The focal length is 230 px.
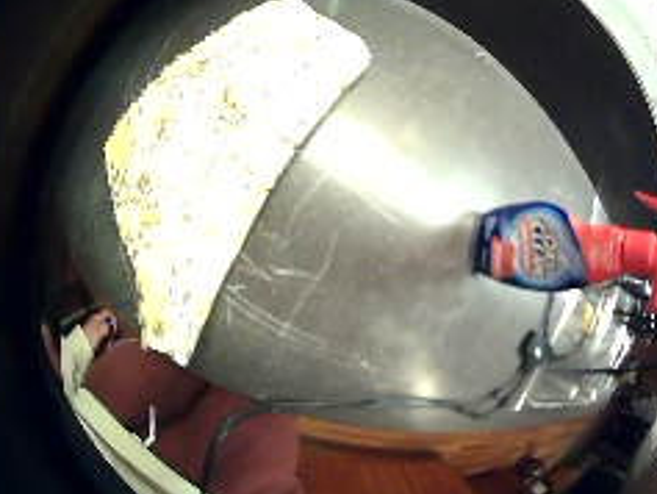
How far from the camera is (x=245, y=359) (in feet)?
0.799

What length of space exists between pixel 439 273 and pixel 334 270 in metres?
0.124

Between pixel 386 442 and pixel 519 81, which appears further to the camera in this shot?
pixel 386 442

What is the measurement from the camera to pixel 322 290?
0.242 meters

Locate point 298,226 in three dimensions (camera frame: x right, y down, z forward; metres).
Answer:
(-0.032, -0.022, 0.240)

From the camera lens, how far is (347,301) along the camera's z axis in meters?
0.243

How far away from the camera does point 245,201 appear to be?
8.75 inches

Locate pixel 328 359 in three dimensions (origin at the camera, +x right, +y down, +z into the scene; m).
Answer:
(-0.006, 0.129, 0.245)

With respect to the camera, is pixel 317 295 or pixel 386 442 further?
pixel 386 442

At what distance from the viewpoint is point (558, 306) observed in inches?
10.40

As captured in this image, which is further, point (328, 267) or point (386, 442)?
point (386, 442)

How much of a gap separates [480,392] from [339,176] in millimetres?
392

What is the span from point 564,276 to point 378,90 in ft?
0.950

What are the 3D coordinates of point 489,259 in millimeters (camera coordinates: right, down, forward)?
(186, 13, 219)

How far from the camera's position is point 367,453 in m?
1.143

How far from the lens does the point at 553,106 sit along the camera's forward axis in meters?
0.209

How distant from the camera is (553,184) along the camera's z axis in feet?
0.799

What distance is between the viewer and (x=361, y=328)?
0.804 feet

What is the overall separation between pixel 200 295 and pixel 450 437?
6.217ft

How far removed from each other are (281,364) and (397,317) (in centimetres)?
15.0

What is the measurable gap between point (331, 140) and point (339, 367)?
0.259 meters
